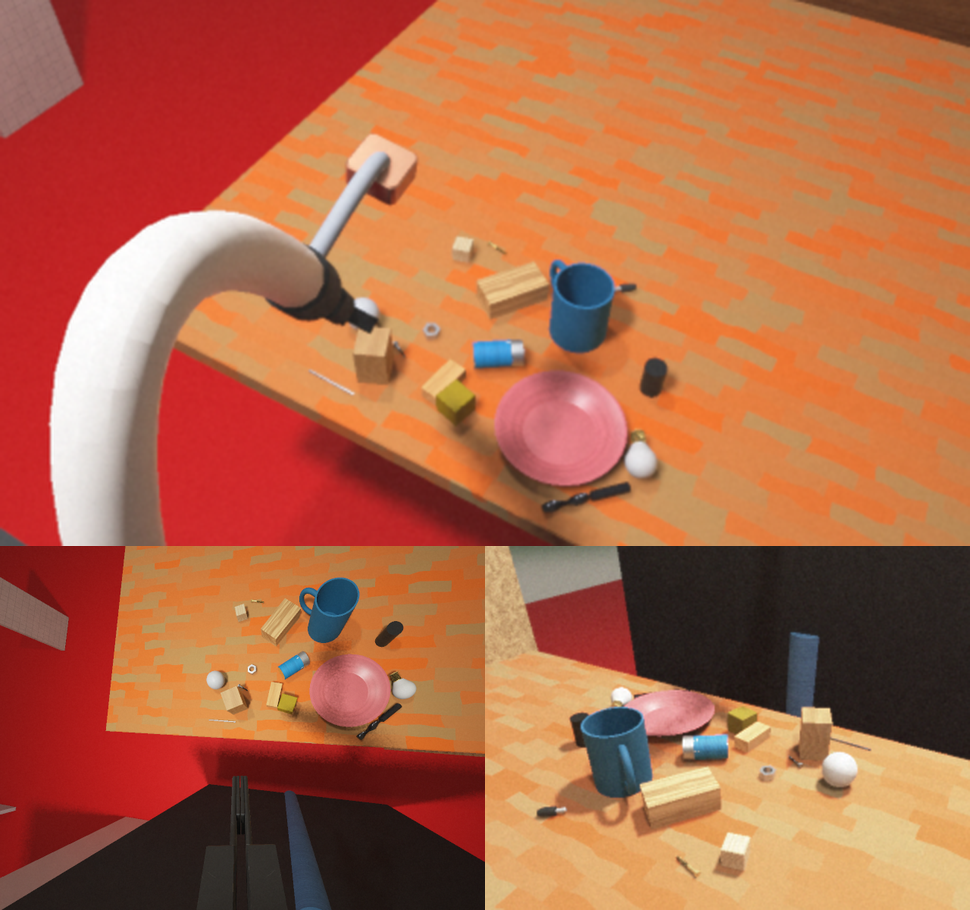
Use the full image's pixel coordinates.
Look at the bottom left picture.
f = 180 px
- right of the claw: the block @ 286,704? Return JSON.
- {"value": true}
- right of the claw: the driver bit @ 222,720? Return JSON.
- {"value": false}
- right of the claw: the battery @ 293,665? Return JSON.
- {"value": true}
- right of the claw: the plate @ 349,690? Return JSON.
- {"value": true}
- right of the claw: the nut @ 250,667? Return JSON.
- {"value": true}
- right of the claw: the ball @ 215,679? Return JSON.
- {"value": false}
